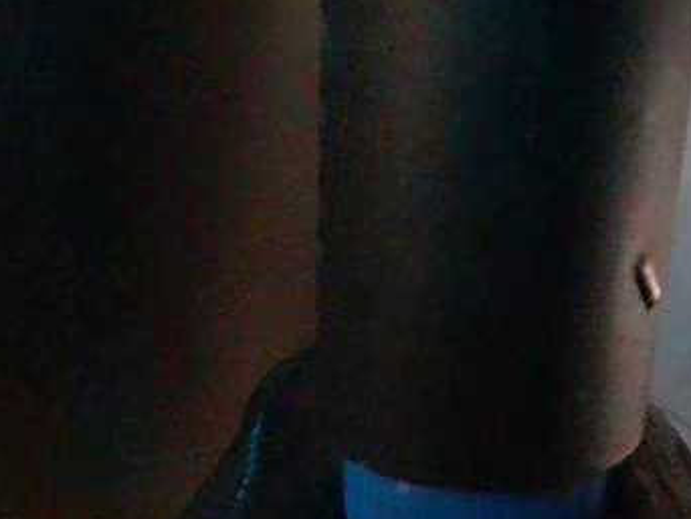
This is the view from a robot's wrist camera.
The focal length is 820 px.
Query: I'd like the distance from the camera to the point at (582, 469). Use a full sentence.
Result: Seen from the camera, the point at (582, 469) lies at a depth of 2.3 inches.
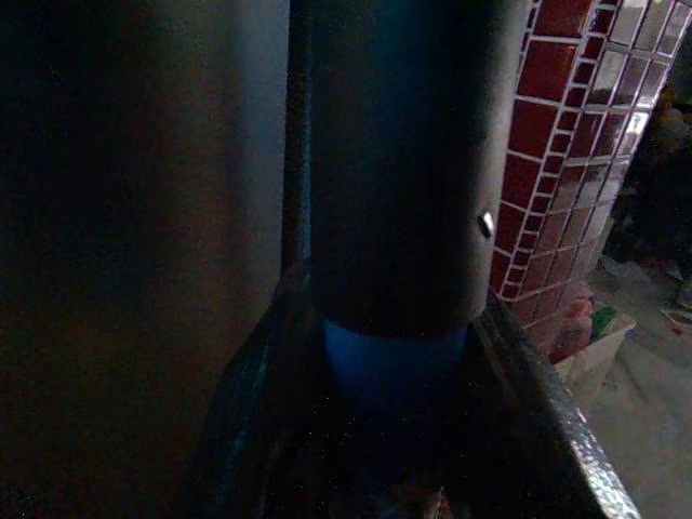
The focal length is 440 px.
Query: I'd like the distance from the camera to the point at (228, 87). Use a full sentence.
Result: Seen from the camera, the point at (228, 87) lies at a depth of 20.1 inches.
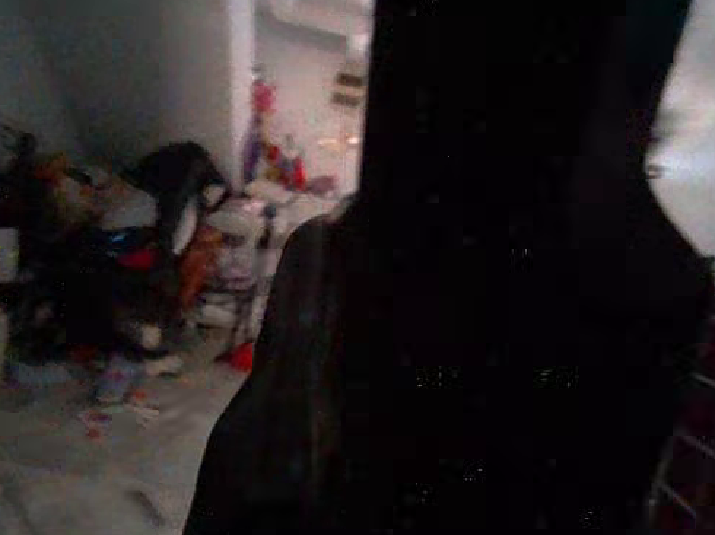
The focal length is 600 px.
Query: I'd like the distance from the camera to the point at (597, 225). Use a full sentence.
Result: Seen from the camera, the point at (597, 225) lies at a depth of 2.6 inches.
